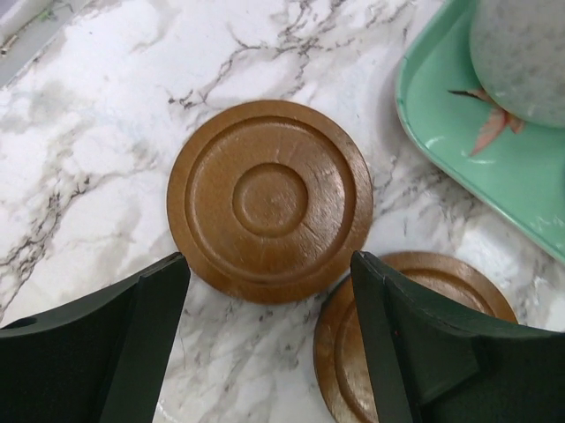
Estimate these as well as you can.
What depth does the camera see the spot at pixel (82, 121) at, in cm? I'd estimate 19.8 cm.
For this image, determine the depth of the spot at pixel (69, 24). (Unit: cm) Maybe 20.4 cm.
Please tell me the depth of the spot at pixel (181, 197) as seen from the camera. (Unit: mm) I'd say 184 mm.
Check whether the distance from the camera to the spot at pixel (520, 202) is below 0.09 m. No
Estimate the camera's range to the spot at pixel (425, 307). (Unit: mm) 84 mm from the camera.
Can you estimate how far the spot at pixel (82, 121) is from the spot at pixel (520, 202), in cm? roughly 25.4 cm
